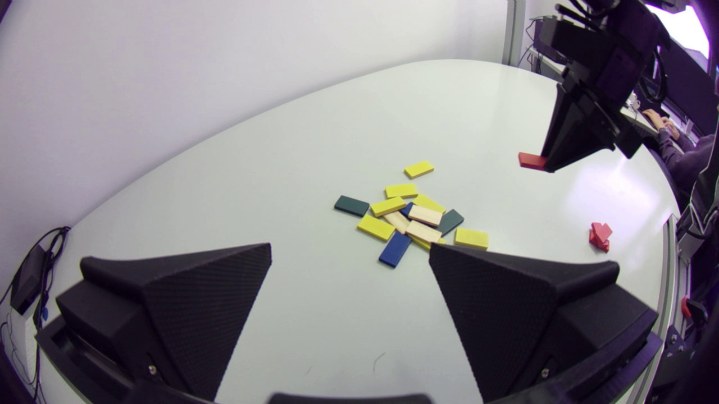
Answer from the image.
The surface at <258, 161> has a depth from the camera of 438 mm.
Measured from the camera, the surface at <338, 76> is 685 mm away.
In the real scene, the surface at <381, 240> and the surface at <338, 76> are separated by 545 mm, point to point.
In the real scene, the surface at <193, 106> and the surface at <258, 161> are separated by 245 mm, point to point.
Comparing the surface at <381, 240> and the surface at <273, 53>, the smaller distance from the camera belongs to the surface at <381, 240>.
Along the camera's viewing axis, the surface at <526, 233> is 268 mm out.
